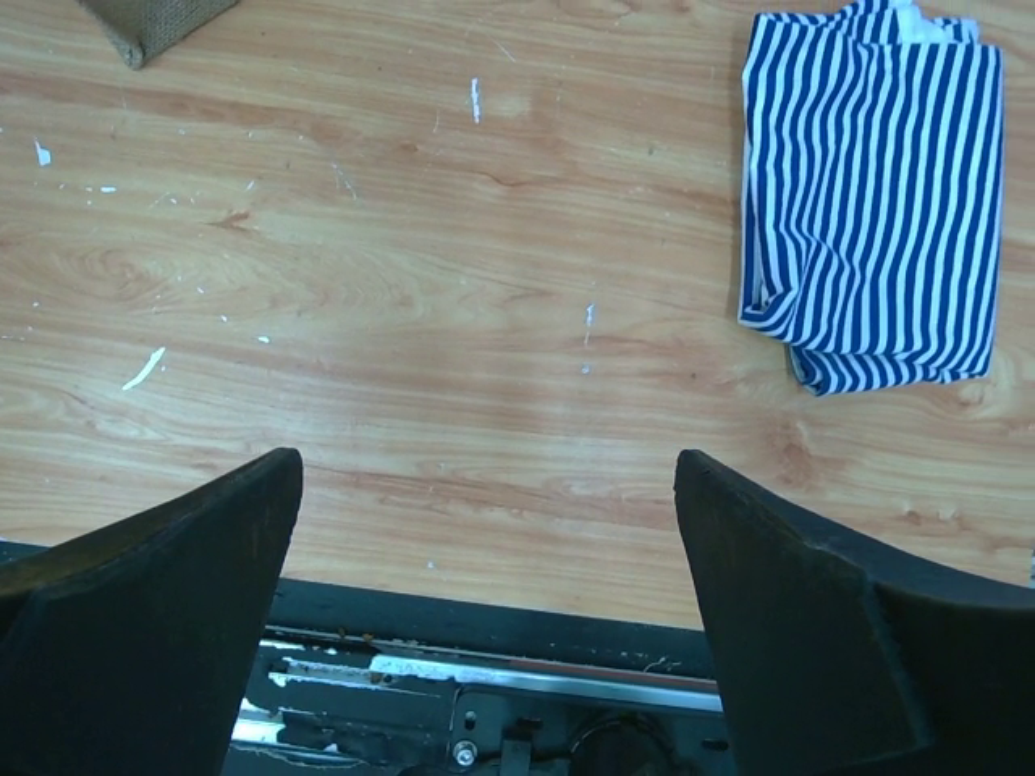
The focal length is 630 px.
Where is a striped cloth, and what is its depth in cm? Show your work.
Location: (875, 101)
Edges: (743, 195), (1000, 199)
Size in the image = sqrt((1000 - 743)^2 + (199 - 195)^2) = 257 px
Physical size ≈ 14.9 cm
Distance from the camera = focal length * physical size / size in the image = 630 * 14.9 / 257 = 36.5 cm
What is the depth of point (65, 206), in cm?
36.1
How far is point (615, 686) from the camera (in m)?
0.376
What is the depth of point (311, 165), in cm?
36.5
